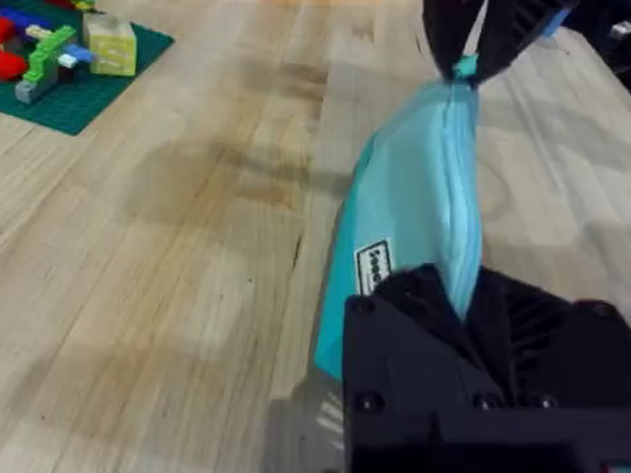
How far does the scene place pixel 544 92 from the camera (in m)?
0.593

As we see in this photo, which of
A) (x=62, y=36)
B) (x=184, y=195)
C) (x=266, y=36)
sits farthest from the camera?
(x=266, y=36)

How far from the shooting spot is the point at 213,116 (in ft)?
1.170

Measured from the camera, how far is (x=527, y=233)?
0.363 metres

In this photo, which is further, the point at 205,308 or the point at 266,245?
the point at 266,245

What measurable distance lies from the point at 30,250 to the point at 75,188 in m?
0.048

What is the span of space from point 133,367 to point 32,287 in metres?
0.062

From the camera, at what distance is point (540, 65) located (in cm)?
66.4

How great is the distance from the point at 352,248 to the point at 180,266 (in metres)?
0.091

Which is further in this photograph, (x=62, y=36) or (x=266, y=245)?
(x=62, y=36)

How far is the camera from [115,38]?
331 mm

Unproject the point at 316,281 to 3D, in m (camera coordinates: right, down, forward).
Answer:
(0.001, 0.026, 0.271)

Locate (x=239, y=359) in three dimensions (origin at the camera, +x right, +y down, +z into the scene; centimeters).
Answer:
(-3.5, 5.7, 22.5)

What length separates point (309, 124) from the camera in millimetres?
386

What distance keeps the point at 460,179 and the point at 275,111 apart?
0.220 metres

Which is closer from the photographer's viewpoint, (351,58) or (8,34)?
(8,34)

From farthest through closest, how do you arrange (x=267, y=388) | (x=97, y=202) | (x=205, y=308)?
(x=97, y=202), (x=205, y=308), (x=267, y=388)

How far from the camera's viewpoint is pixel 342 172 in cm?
35.2

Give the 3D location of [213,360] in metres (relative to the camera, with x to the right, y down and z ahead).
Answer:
(-0.046, 0.057, 0.221)

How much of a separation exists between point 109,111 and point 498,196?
0.983 feet

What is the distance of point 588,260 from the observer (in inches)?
14.18

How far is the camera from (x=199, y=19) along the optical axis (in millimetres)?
462
